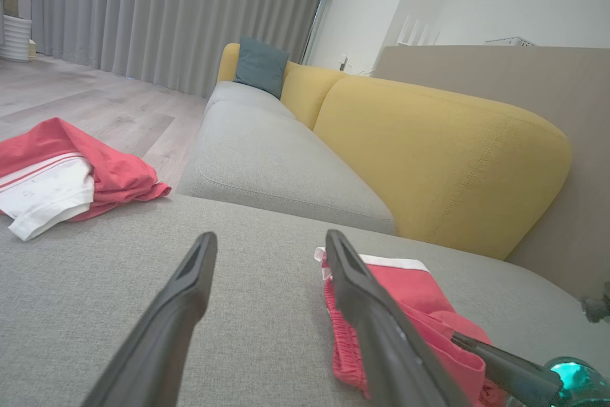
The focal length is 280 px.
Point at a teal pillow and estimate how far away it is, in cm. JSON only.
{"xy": [262, 58], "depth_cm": 247.8}
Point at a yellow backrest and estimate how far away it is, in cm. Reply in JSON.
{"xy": [461, 159], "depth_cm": 63.8}
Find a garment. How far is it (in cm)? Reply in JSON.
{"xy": [403, 276], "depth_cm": 28.7}
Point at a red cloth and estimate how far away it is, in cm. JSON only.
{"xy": [125, 177], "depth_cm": 34.1}
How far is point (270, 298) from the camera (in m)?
0.274
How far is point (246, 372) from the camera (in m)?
0.206
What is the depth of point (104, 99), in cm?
212.4
